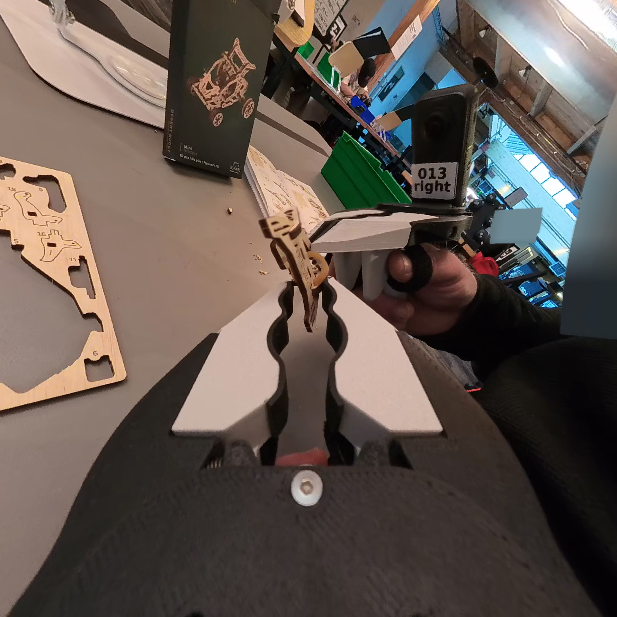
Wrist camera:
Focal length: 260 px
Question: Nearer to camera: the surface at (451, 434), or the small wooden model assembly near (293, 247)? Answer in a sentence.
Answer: The surface at (451, 434) is the nearer one.

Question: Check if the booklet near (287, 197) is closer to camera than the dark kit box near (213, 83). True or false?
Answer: false

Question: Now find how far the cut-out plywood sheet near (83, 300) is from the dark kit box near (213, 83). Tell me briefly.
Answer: Estimated: 25.1 centimeters.

